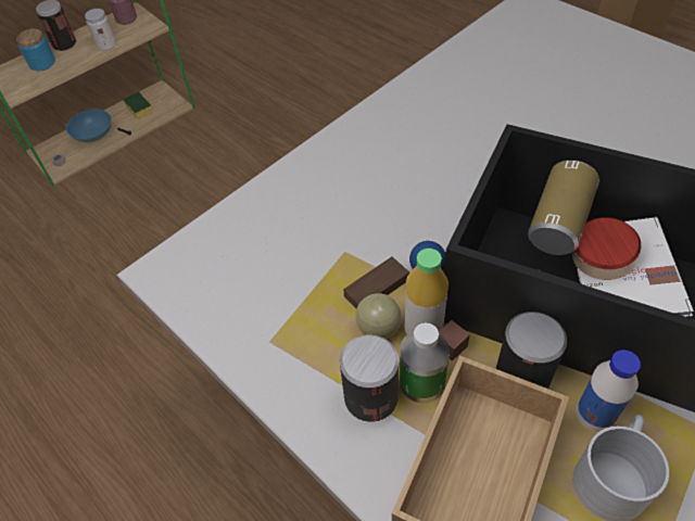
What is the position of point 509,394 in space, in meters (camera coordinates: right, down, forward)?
(0.211, 0.175, 0.850)

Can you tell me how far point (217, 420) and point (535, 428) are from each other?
0.90 m

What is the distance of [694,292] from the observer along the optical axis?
0.97 metres

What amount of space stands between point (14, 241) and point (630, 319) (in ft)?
5.82

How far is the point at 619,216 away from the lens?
39.12 inches

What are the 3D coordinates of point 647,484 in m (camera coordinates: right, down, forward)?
(0.360, 0.269, 0.789)

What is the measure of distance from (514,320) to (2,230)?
5.620 ft

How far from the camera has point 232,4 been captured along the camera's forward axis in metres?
2.68

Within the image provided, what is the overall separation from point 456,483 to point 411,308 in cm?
22.8

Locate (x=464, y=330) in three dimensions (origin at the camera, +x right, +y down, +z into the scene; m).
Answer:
(0.164, 0.098, 0.912)

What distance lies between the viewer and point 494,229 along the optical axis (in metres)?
1.06

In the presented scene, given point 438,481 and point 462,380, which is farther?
point 462,380

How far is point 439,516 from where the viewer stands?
78.8 centimetres

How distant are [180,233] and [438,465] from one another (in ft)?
1.88

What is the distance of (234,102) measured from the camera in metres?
2.28

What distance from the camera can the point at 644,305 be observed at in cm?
76.3

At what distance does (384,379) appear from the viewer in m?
0.79

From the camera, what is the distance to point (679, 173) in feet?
2.93

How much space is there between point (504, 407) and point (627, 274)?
24.4 cm
